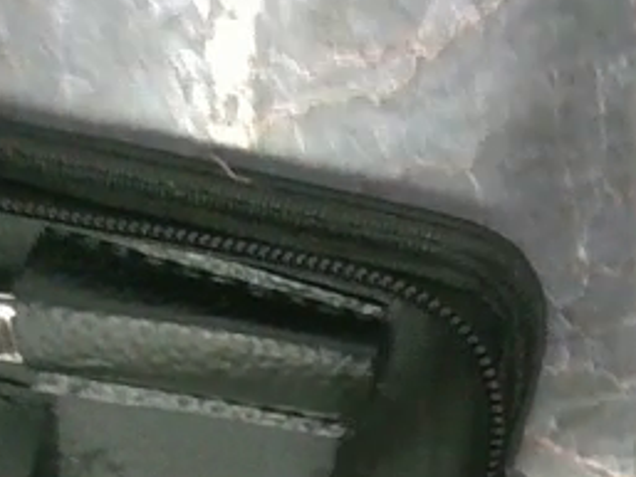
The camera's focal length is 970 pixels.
Need depth of the surface at <310, 95> from the camera. (in centimetres) Leave out the unit.
14.5
Quick one: depth of the surface at <444, 396> (centimetres)? Leave out the unit.
14.1
Give me the depth of the surface at <310, 470>. (in centimetres) Leave out the unit.
15.1
I want to know how far the surface at <310, 470> is from the surface at <241, 6>. (in centimetres) Leave out the unit.
7.0
